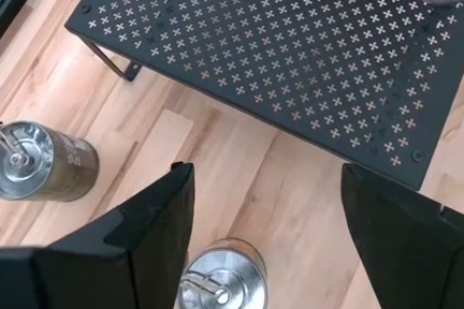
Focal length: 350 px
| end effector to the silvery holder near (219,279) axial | 5.1 inches |
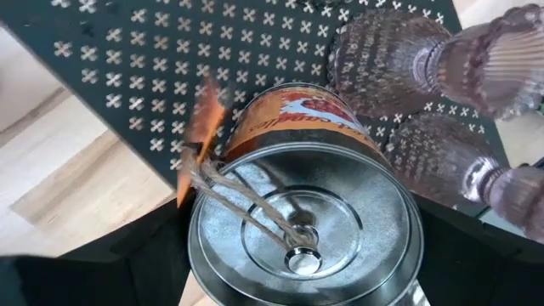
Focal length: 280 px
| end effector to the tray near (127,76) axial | 2.2 inches |
